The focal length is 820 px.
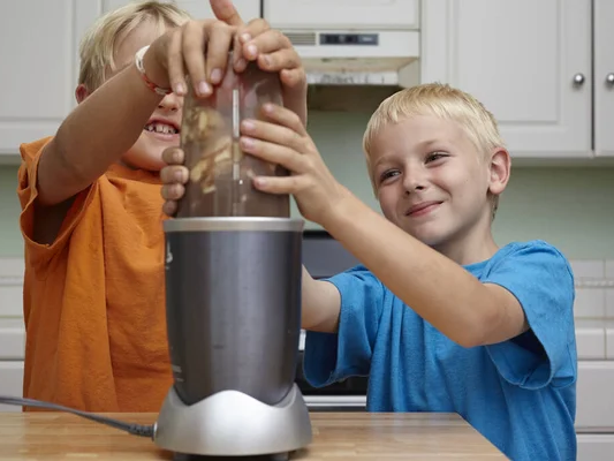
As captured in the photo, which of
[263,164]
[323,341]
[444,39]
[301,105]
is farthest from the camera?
[444,39]

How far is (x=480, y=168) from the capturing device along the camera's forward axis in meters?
1.05

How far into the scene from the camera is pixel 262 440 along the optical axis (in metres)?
0.56

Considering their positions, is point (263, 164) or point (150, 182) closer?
point (263, 164)

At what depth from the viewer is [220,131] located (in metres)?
0.58

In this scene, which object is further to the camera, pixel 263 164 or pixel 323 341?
pixel 323 341

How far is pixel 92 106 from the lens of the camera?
787mm

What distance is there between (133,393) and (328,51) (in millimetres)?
1467

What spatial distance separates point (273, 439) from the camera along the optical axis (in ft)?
1.85

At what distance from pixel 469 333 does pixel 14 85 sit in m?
1.93

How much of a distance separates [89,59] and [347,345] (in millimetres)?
505

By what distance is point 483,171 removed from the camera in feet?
3.46

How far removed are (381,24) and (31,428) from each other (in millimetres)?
1818

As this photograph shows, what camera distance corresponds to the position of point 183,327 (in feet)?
1.91

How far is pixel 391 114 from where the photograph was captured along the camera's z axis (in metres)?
1.04

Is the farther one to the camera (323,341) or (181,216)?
(323,341)

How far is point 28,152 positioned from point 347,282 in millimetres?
404

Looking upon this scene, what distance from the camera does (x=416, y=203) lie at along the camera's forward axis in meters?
1.00

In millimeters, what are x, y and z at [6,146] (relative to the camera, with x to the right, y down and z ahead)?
(-848, -236, 2303)

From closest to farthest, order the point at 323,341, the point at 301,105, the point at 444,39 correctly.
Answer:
the point at 301,105 < the point at 323,341 < the point at 444,39

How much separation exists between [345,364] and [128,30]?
1.66ft

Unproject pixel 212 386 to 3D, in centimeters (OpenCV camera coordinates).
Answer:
(-7, 11, 58)

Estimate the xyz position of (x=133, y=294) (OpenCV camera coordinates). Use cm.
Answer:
(-21, 8, 101)
